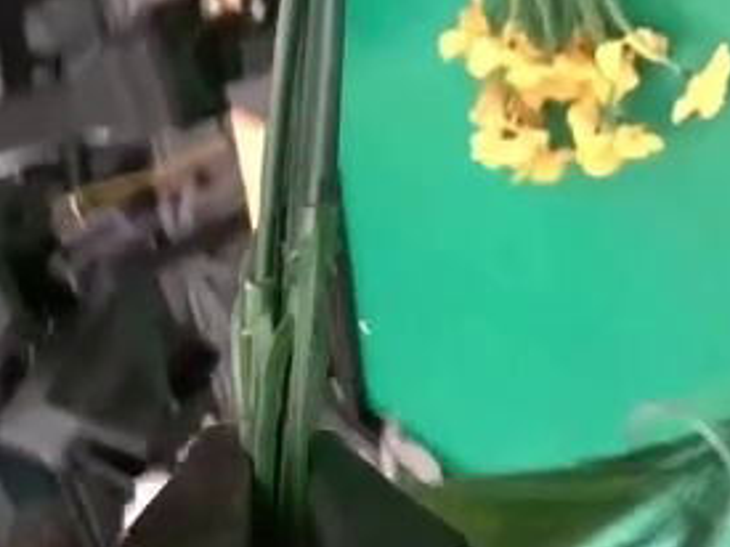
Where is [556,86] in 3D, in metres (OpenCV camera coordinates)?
(0.087, -0.088, 0.434)

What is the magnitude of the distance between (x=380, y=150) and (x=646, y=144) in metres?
0.24

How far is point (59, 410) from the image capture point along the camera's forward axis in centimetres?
22.7

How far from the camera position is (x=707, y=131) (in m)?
0.42

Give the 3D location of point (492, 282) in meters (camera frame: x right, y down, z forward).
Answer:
(0.080, 0.007, 0.596)

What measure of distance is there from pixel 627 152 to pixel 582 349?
15.6 centimetres

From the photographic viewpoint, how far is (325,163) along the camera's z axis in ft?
0.34

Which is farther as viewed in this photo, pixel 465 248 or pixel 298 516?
pixel 465 248

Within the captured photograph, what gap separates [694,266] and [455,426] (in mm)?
302

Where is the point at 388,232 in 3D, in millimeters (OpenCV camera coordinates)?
(15, -31, 677)

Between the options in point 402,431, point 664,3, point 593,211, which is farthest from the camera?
point 402,431

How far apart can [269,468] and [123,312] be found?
166 mm

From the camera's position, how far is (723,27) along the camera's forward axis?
0.39m

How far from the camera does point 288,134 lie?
103 mm

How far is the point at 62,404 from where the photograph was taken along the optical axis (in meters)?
0.23

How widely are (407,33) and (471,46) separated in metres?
0.12

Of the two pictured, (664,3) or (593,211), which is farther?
(593,211)

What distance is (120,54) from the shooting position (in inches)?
21.94

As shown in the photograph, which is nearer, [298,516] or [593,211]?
[298,516]

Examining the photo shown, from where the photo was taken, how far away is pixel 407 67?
1.882 ft

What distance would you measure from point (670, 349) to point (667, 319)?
0.02 m

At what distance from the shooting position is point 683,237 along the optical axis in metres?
0.46

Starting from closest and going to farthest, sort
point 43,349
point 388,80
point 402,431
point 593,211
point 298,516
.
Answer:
point 298,516, point 43,349, point 593,211, point 388,80, point 402,431
